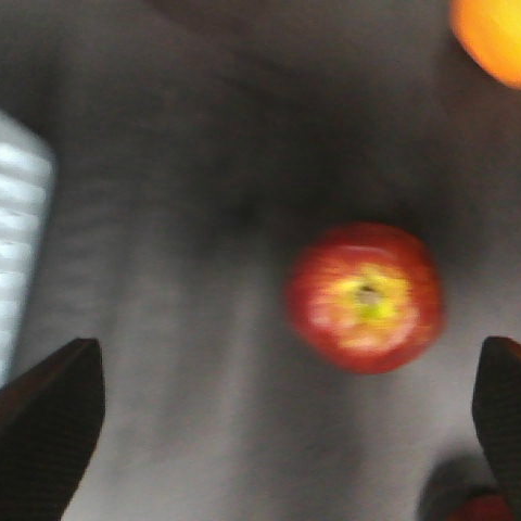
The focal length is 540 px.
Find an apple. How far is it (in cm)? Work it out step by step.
Location: (364, 301)
Edge pixels: (316, 243), (423, 351)
Size in the image = sqrt((423 - 316)**2 + (351 - 243)**2) = 152 px
True size ~ 6.5 cm
Distance from the camera = focal length * true size / size in the image = 540 * 6.5 / 152 = 23.1 cm
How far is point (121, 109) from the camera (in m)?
0.332
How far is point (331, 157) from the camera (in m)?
0.308
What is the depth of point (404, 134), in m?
0.305
